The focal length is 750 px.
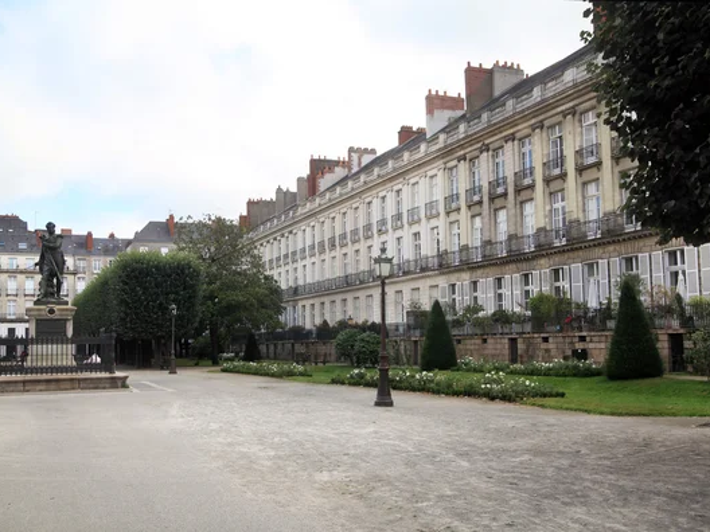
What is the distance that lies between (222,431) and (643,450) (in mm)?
6720

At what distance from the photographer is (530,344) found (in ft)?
107

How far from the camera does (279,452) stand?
1037cm

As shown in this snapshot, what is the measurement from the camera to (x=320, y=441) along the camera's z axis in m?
11.4

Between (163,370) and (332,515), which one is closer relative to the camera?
(332,515)

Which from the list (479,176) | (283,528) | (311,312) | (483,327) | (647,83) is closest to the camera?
(283,528)

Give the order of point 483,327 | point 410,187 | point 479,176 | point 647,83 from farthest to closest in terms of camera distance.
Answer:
1. point 410,187
2. point 479,176
3. point 483,327
4. point 647,83

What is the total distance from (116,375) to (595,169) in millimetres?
22053

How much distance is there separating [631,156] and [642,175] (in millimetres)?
357

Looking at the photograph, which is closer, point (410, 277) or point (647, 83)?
point (647, 83)

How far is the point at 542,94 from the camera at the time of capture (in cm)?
3670

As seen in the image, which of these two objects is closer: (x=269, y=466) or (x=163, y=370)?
(x=269, y=466)

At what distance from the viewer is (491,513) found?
6.62 metres

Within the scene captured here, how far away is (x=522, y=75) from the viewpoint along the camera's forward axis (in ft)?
155

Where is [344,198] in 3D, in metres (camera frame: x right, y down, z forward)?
(-0.79, -5.35, 59.30)

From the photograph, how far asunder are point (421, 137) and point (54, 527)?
166 feet

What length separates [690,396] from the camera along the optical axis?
714 inches

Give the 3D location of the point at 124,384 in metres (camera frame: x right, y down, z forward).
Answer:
(-7.58, 3.91, 24.82)

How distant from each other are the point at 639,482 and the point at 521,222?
32.0m

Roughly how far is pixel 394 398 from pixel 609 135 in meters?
18.3

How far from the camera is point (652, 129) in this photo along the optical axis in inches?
298

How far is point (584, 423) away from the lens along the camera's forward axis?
13.3 metres

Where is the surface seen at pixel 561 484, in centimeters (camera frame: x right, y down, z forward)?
(213, 226, 774)
